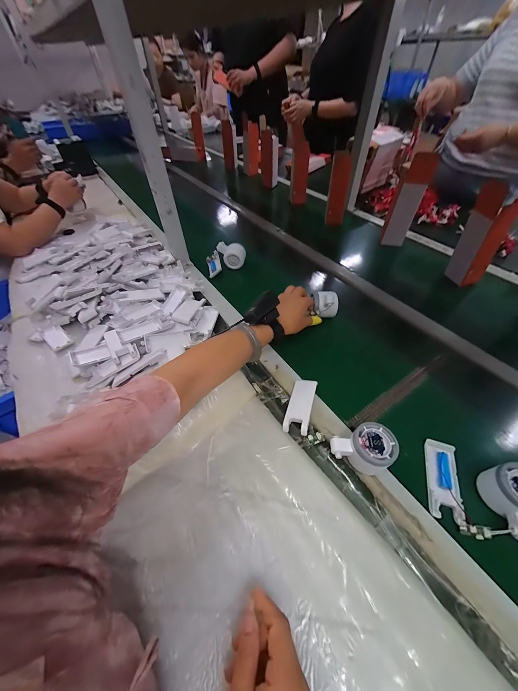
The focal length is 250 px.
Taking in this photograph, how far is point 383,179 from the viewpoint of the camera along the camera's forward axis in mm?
1096

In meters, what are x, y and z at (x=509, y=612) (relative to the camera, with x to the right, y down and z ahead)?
(0.272, 0.290, 0.270)

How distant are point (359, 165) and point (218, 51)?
170.9 centimetres

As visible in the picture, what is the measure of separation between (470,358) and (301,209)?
81.4 cm

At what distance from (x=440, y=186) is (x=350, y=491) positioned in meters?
1.217

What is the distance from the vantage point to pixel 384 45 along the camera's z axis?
66.6cm

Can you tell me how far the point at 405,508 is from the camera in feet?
1.090

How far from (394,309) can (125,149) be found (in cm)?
230.5

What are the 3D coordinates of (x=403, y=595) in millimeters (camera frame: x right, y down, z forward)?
(158, 273, 272)

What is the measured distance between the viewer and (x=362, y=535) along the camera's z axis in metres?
0.311

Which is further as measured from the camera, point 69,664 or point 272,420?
point 272,420

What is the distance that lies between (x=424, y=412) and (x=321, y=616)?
317 millimetres

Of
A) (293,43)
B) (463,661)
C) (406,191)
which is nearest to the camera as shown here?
(463,661)

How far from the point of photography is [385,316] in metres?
0.579

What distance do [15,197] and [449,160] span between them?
5.386 ft

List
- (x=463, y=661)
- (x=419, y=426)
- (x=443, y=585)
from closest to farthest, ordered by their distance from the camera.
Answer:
1. (x=463, y=661)
2. (x=443, y=585)
3. (x=419, y=426)

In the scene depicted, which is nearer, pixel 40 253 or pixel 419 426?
pixel 419 426

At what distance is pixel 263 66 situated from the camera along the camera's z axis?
1615mm

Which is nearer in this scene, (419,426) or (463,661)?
(463,661)

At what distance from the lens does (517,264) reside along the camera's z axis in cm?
73.9

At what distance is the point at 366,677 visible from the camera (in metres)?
0.239

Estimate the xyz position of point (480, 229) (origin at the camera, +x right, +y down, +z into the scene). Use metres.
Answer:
(0.494, -0.260, 0.555)

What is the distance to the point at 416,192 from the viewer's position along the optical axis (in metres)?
0.675
